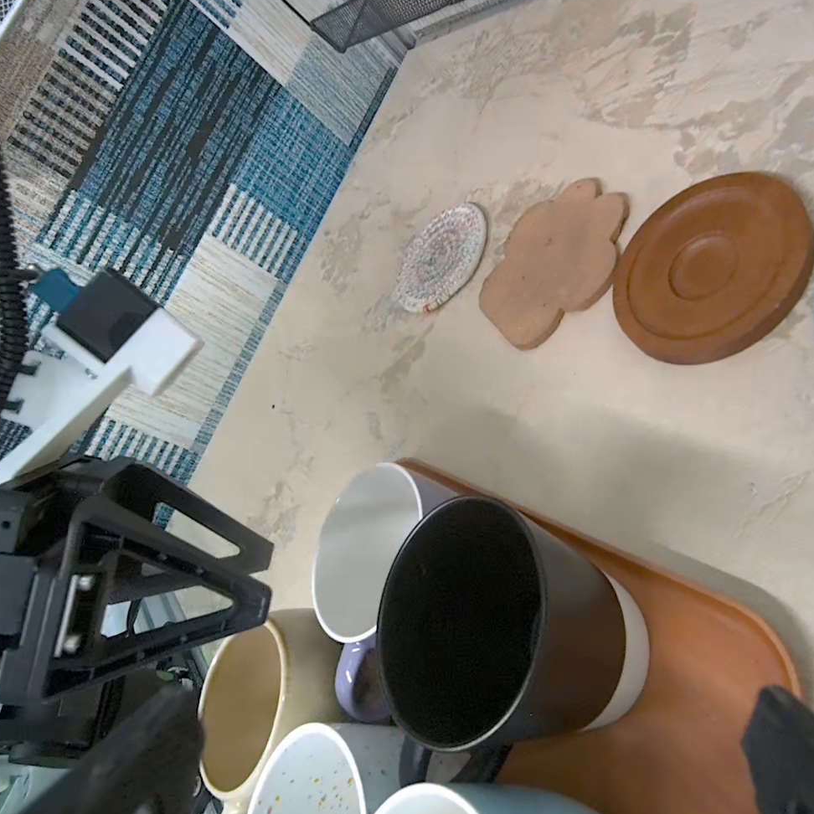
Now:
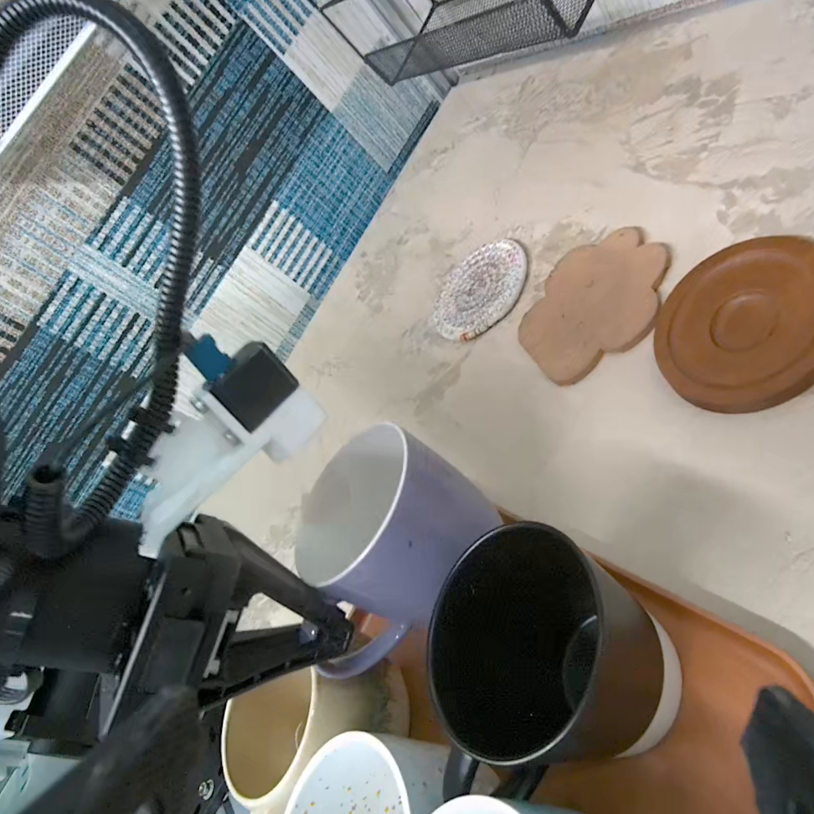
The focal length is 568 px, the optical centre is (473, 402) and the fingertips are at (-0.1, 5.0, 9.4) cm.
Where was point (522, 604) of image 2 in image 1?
[472, 580]
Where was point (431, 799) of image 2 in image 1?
[388, 787]
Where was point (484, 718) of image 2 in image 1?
[434, 703]
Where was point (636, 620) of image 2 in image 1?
[593, 588]
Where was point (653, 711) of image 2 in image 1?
[616, 681]
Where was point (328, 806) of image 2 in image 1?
[295, 799]
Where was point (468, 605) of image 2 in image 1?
[417, 585]
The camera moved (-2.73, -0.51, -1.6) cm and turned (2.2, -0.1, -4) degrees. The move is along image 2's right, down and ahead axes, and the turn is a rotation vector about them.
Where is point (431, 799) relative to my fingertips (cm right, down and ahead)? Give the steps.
In image 1: (388, 787)
Lens distortion: small
With the camera's turn undone = (388, 787) rotated by (-2.2, 0.1, 4) degrees = (359, 812)
Parallax in x = 359 − 431 = -72 px
Pixels from centre = 359 − 473 = -114 px
Depth = (focal length × move right − pixels from centre × move ahead) ÷ parallax = (568 × (-2.73) − (-114) × (-1.6)) ÷ (-72) = (-1550.64 − 182.4) ÷ (-72) = -1733.04 ÷ (-72) = 24.1 cm
Right of the camera ≈ -1.8 cm
Down from the camera ≈ 15.8 cm
Offset = (right, down, depth) − fingertips = (-1.8, 15.8, 24.1) − (-0.1, 5.0, 9.4) = (-1.7, 10.8, 14.7) cm
Between the fingers? no
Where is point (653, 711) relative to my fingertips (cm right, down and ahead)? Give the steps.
In image 1: (616, 681)
Lens distortion: small
With the camera's turn undone = (616, 681) rotated by (-2.2, 0.1, 4) degrees = (599, 718)
Parallax in x = 599 − 653 = -54 px
Pixels from centre = 599 − 473 = 126 px
Depth = (focal length × move right − pixels from centre × move ahead) ÷ parallax = (568 × (-2.73) − 126 × (-1.6)) ÷ (-54) = (-1550.64 − (-201.6)) ÷ (-54) = -1349.04 ÷ (-54) = 25.0 cm
Right of the camera ≈ 7.9 cm
Down from the camera ≈ 12.8 cm
Offset = (right, down, depth) − fingertips = (7.9, 12.8, 25.0) − (-0.1, 5.0, 9.4) = (8.0, 7.8, 15.6) cm
Between the fingers? no
